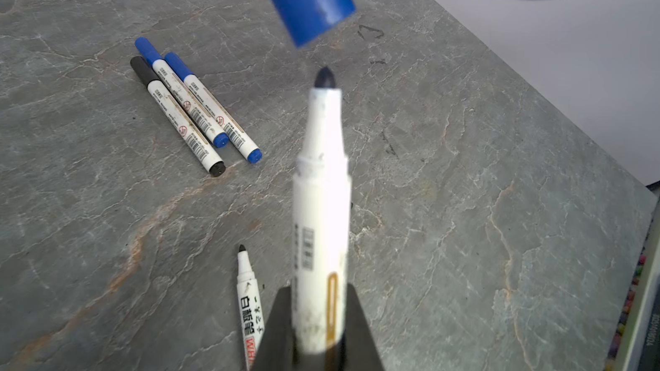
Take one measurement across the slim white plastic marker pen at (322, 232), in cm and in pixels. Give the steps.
Physical size ~ 1.3 cm
Edges: (294, 232), (348, 233)
Size in the image = sqrt((348 - 294)**2 + (233 - 232)**2) = 54 px
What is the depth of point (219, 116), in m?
0.25
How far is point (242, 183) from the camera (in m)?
0.24
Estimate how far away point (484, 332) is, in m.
0.23
